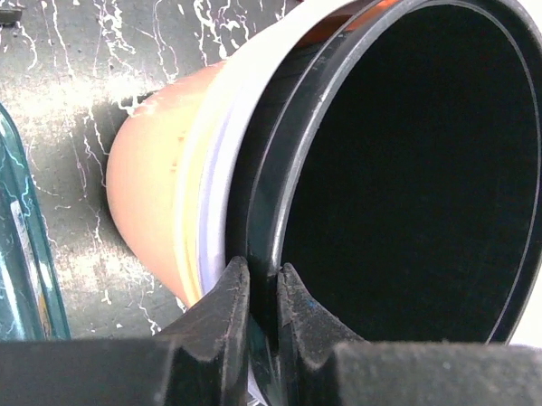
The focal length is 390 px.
**Question:** quick check: the black bucket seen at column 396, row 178 left or right of the tool tip
**Answer:** Right

**Question:** If I'm looking through this camera, how far away is the black bucket? In cm, please.
**Answer:** 29.2 cm

